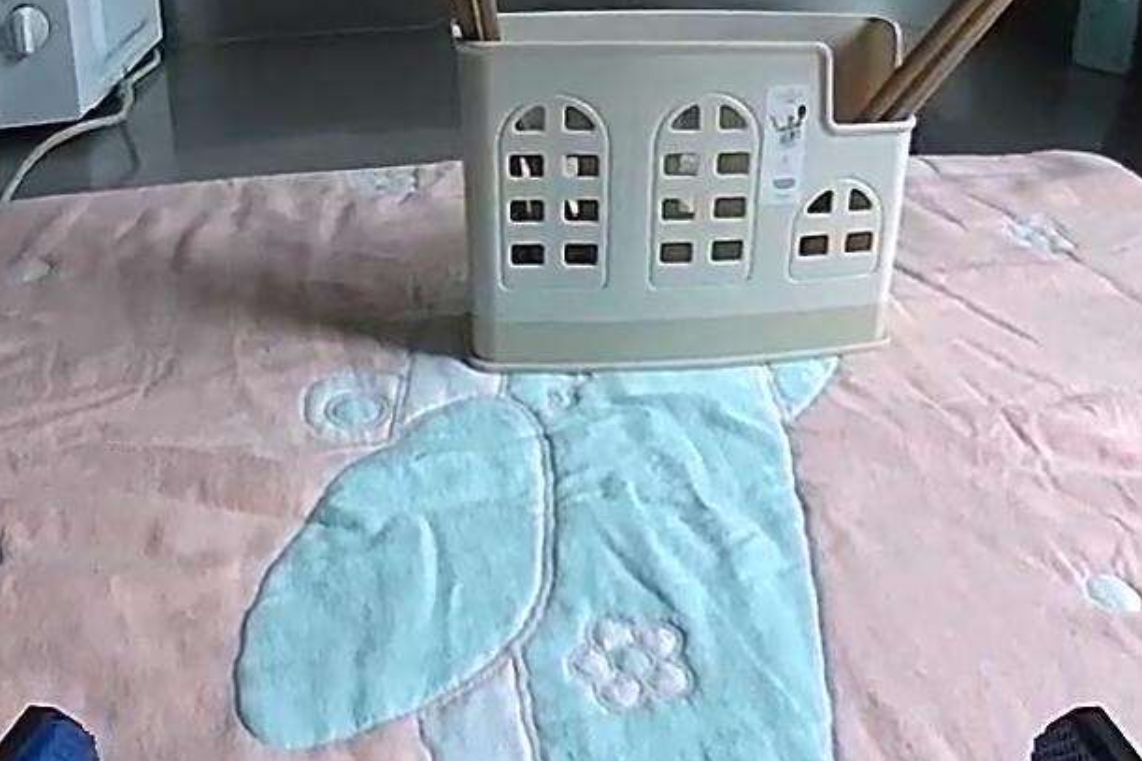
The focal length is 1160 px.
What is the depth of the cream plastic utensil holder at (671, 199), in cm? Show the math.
Physical size: about 18.9 cm
Edge pixels: (465, 193), (900, 184)
Apparent size = sqrt((900 - 465)^2 + (193 - 184)^2) = 435 px
Depth = focal length * physical size / apparent size = 1160 * 18.9 / 435 = 50.4 cm
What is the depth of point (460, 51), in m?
0.44
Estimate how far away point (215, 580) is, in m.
0.38
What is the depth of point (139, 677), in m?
0.33
